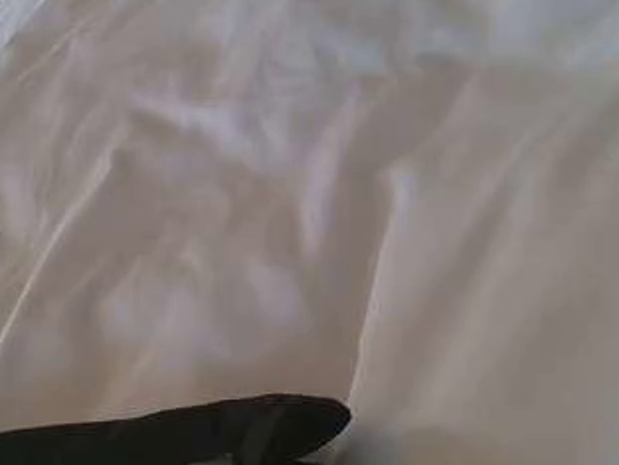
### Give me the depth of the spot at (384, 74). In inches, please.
13.8 in

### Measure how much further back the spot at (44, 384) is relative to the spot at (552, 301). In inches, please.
3.6 in

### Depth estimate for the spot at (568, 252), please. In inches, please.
8.2 in

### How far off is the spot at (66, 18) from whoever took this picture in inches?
24.9 in

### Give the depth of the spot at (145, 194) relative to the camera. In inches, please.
14.8 in

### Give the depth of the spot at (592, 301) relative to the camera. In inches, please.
7.6 in

